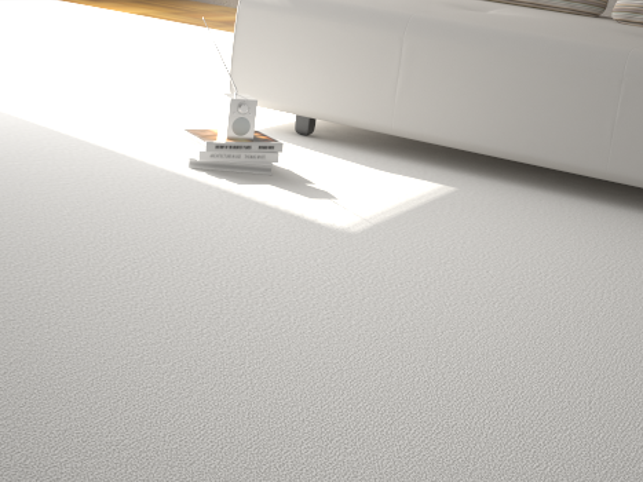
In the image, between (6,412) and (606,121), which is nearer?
(6,412)

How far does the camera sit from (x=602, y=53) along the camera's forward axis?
3.90 m

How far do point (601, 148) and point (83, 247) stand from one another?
184 centimetres

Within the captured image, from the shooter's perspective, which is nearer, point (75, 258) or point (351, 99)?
point (75, 258)

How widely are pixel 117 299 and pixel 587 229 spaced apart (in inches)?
64.7

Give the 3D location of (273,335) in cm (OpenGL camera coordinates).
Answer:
(-10, -19, -246)

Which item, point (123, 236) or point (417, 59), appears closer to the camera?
point (123, 236)

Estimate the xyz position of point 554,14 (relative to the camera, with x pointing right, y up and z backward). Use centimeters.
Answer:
(97, 95, -502)

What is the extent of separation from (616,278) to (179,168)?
139 centimetres

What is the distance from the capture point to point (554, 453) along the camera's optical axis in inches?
81.6

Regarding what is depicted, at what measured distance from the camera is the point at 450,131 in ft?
13.6

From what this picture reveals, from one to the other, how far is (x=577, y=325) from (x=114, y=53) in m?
3.78

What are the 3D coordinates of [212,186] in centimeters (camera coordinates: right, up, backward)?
(-32, 16, -359)

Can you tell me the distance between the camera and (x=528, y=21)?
4.47m

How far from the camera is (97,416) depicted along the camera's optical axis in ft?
6.58

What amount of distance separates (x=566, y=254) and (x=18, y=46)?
340cm

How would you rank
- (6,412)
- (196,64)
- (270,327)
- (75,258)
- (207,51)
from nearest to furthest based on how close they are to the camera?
(6,412) < (270,327) < (75,258) < (196,64) < (207,51)

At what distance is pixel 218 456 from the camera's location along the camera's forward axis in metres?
1.92

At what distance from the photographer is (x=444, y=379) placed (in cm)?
234

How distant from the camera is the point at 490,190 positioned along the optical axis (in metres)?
4.00

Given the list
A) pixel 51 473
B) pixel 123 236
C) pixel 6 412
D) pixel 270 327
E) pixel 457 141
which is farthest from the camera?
pixel 457 141

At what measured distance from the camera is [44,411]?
200 cm

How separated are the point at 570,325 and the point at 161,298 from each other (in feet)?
3.00
